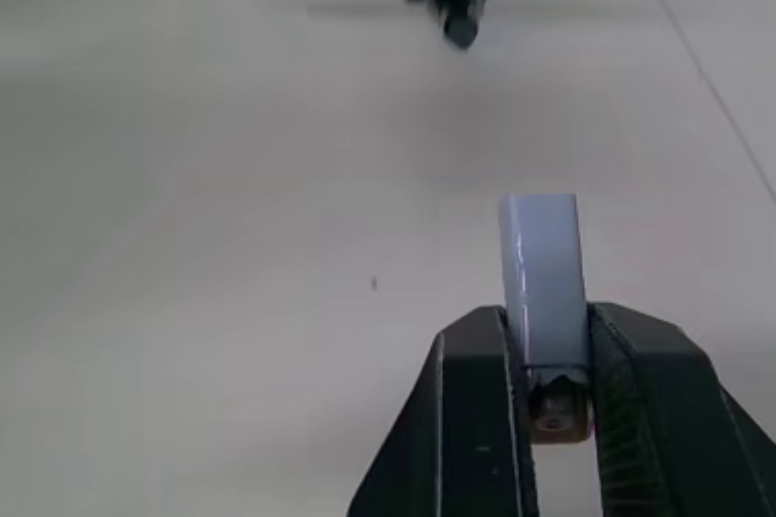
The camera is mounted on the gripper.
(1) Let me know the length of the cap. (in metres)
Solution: about 0.031 m
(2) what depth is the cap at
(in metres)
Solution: about 0.096 m
